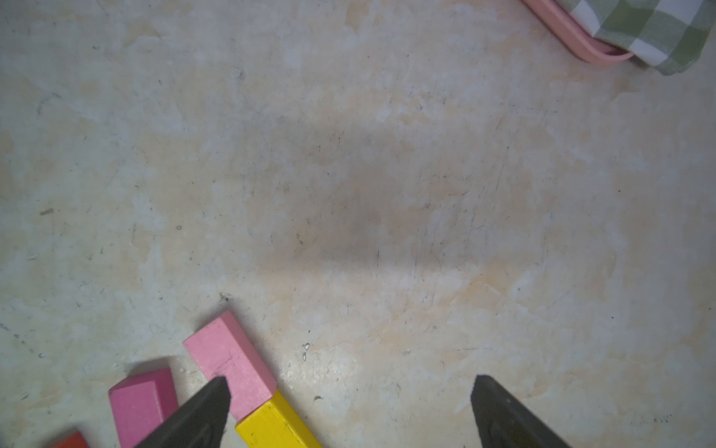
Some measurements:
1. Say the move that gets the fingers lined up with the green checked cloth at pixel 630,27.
19.0cm right and 13.0cm up
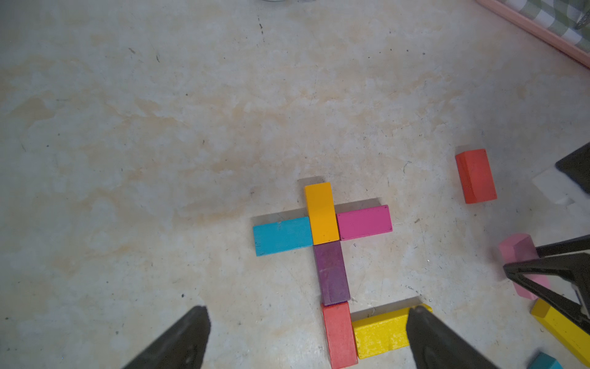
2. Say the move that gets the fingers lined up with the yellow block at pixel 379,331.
8.1cm right and 12.7cm down
